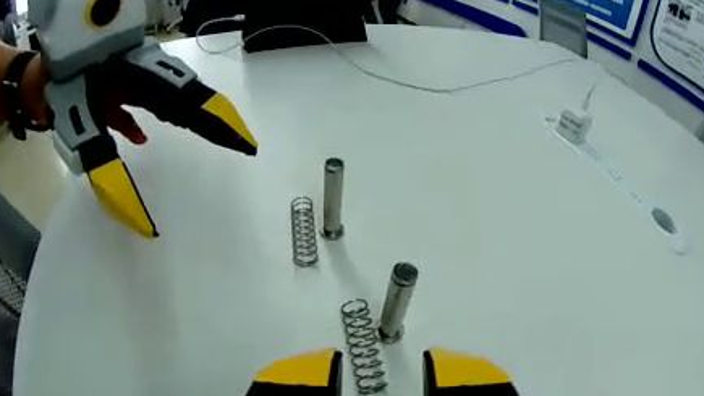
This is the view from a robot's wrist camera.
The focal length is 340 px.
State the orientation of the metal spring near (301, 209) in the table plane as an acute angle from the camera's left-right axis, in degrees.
84
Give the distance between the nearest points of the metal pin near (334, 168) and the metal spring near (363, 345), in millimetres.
49
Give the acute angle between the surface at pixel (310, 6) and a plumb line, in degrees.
21
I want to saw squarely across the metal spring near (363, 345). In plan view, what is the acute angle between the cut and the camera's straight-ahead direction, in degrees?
82
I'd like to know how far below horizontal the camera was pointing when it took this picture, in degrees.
41
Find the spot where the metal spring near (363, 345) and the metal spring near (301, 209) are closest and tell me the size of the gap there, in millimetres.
34
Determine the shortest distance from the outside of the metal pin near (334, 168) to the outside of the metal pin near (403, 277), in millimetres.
71
